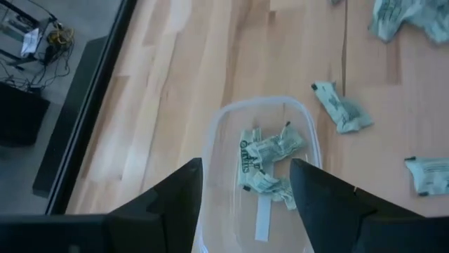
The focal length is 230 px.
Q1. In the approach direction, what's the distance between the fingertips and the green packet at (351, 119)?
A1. 0.092 m

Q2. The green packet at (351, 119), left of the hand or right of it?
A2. Right

